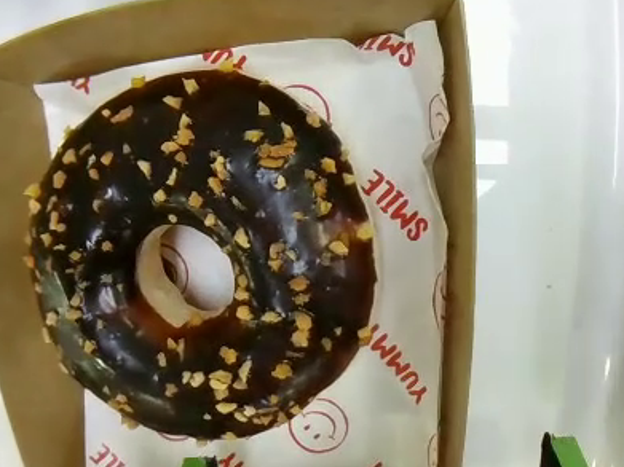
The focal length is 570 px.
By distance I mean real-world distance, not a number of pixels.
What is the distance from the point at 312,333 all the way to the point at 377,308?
3.7 centimetres

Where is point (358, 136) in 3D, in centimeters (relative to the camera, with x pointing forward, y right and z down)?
(14.4, 1.1, -2.5)

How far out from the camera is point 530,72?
5.29 inches

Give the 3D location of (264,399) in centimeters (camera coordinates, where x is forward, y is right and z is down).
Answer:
(12.7, -1.1, 3.8)

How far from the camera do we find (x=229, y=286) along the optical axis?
0.514ft

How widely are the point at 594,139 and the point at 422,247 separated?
5.3 centimetres

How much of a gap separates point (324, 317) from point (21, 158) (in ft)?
0.330

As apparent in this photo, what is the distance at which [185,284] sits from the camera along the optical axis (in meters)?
0.159

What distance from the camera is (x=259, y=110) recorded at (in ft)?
0.405

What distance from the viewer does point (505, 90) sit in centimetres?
13.7

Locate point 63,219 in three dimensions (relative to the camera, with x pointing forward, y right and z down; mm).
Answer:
(132, -61, -5)

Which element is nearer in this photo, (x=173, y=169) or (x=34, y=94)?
(x=173, y=169)

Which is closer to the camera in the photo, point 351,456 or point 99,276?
point 99,276

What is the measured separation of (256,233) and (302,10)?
5.2cm

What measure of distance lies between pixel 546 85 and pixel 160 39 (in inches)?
3.80

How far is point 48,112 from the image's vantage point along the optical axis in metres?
0.159

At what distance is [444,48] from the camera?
0.396ft

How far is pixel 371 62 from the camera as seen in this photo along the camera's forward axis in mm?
137

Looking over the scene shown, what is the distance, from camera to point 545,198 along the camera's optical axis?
0.458ft

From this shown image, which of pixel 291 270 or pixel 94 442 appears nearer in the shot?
pixel 291 270

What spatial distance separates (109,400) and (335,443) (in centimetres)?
6.8
